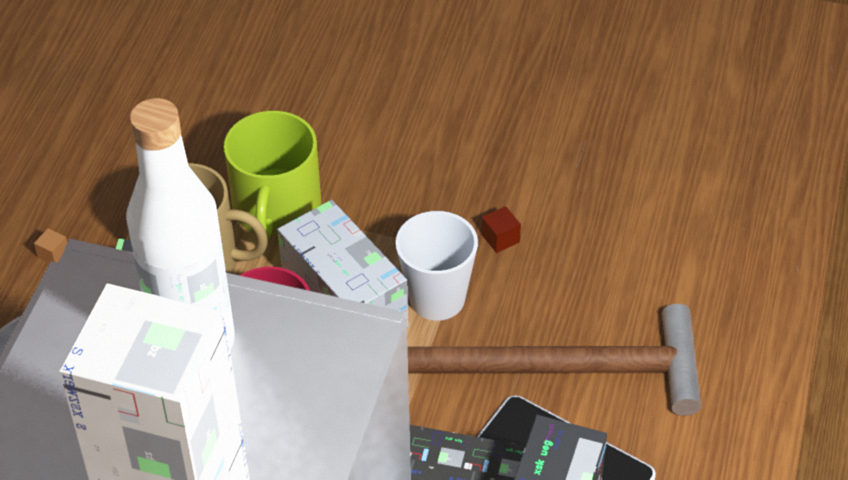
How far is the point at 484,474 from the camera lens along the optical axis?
5.082 feet

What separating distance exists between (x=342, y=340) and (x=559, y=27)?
781 mm

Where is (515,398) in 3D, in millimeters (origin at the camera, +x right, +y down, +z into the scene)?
(84, 146, 1681)

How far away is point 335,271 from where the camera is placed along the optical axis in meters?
1.695

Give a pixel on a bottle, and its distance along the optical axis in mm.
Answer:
(174, 218), 1195 mm

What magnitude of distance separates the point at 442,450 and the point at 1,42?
0.763 m

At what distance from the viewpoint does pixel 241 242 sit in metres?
1.816

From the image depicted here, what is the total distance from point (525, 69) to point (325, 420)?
2.550 feet

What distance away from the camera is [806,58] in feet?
6.488

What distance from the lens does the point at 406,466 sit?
57.86 inches

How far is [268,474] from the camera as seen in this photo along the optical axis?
1252mm

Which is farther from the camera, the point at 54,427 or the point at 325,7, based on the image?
the point at 325,7

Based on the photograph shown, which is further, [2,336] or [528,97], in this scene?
[528,97]

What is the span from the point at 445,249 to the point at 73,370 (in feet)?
2.376

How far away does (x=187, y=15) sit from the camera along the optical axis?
2.031m

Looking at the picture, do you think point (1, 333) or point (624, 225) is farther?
point (624, 225)

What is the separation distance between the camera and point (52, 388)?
1301 millimetres

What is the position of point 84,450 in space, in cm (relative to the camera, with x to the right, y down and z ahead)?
(-21.1, 13.1, 113.2)

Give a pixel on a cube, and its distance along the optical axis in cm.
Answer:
(501,229), 178.7 cm
